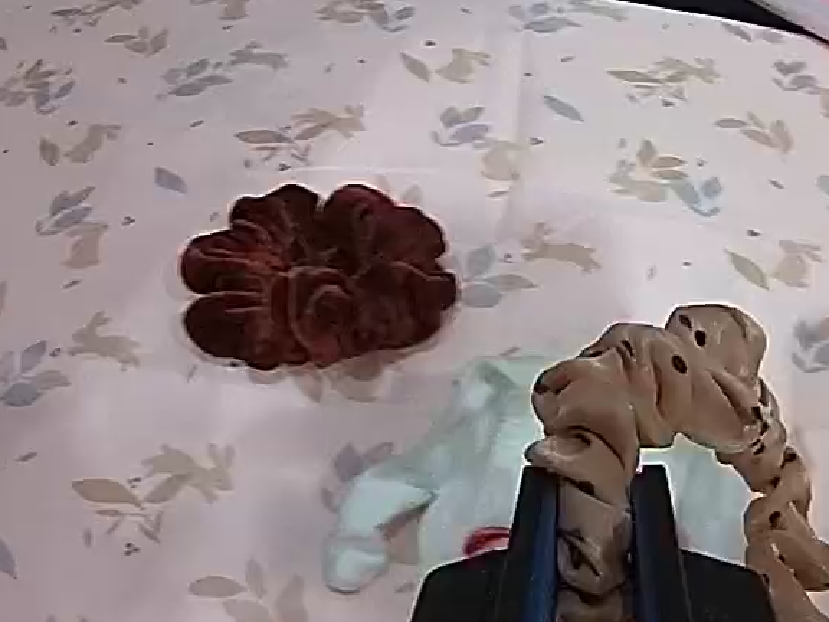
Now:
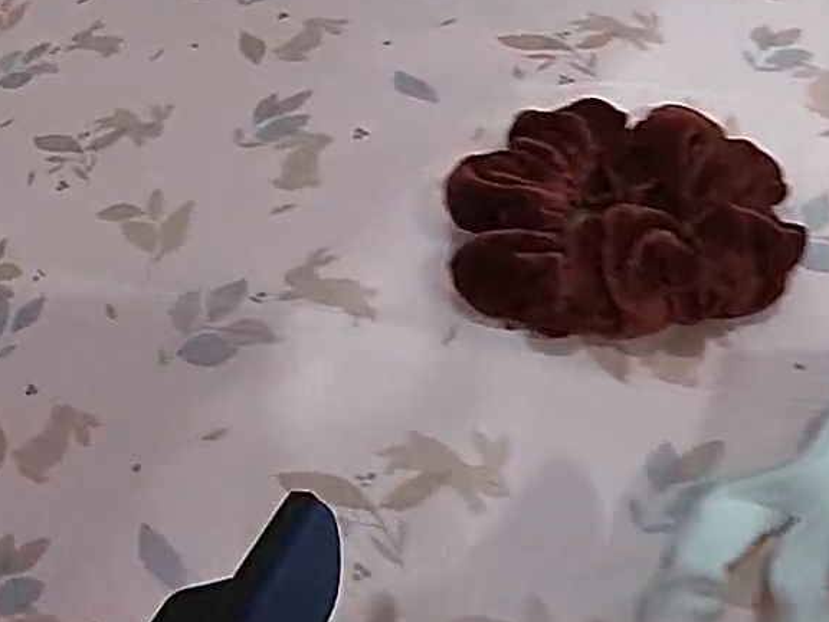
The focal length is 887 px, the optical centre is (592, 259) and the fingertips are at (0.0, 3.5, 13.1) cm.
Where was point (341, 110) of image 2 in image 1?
[115, 201]
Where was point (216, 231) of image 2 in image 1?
[24, 304]
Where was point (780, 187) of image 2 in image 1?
[440, 244]
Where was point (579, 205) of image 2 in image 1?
[278, 269]
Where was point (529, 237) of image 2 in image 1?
[237, 297]
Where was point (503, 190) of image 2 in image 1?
[217, 263]
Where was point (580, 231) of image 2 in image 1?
[273, 289]
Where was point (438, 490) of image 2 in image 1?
[183, 487]
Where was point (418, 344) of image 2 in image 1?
[168, 381]
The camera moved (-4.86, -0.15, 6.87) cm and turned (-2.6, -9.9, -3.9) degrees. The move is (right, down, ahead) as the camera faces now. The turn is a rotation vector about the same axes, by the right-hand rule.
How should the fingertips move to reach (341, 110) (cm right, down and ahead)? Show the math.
Same point in image 1: (115, 201)
Lens distortion: too large to triangulate
Estimated depth: about 25.9 cm
Right of the camera: about -7.6 cm
Down from the camera: about -4.5 cm
From the fingertips = (right, down, depth) - fingertips = (-7.6, -4.5, 25.9) - (0.0, 3.5, 13.1) = (-7.6, -8.0, 12.8) cm
Between the fingers? no
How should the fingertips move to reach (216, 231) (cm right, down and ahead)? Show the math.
Same point in image 1: (24, 304)
Lens distortion: too large to triangulate
Estimated depth: about 23.1 cm
Right of the camera: about -10.5 cm
Down from the camera: about -0.8 cm
From the fingertips = (right, down, depth) - fingertips = (-10.5, -0.8, 23.1) - (0.0, 3.5, 13.1) = (-10.5, -4.3, 10.0) cm
Between the fingers? no
